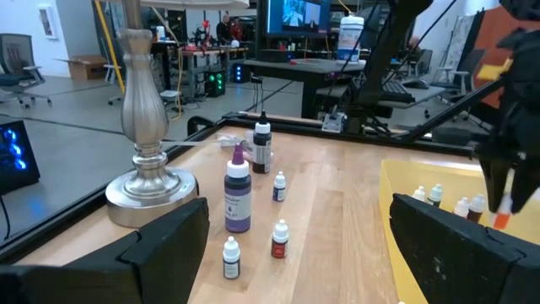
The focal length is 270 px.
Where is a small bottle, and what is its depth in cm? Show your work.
Pixel: (231, 248)
Edge pixels: (231, 236), (231, 279)
Span in pixels = 279 - 236 = 43 px
Real span ≈ 4.7 cm
Distance = focal length * real span / span in pixels = 270 * 4.7 / 43 = 29.5 cm
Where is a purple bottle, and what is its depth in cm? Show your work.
Pixel: (237, 177)
Edge pixels: (237, 144), (237, 232)
Span in pixels = 232 - 144 = 88 px
Real span ≈ 11.5 cm
Distance = focal length * real span / span in pixels = 270 * 11.5 / 88 = 35.3 cm
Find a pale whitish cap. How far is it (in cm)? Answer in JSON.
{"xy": [477, 207], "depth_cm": 38.5}
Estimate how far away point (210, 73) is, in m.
4.187
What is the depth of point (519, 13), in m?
0.290
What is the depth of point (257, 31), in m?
1.171
